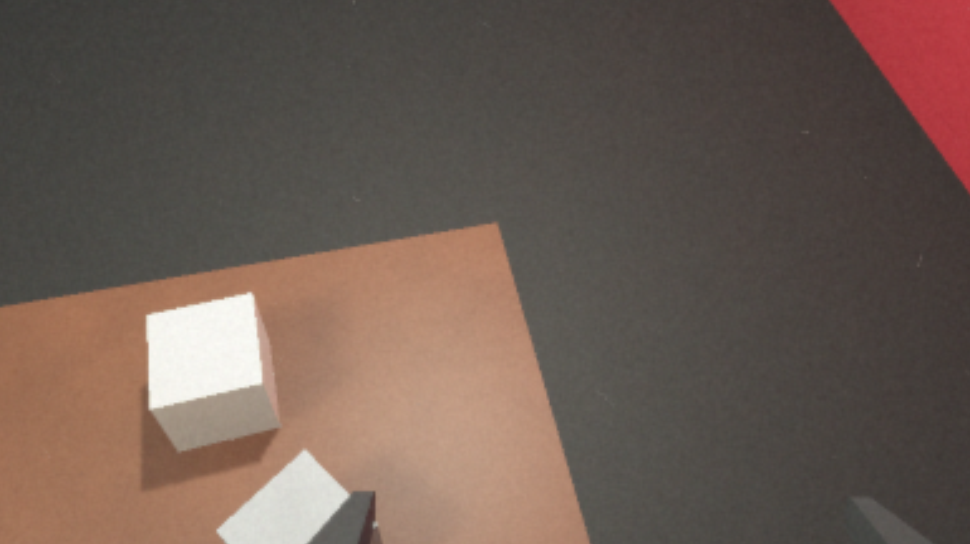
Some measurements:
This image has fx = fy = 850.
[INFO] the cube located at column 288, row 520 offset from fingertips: Left 129 millimeters, down 149 millimeters, forward 236 millimeters
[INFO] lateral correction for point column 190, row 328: Left 202 millimeters
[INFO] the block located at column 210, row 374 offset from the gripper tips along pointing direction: 291 millimeters
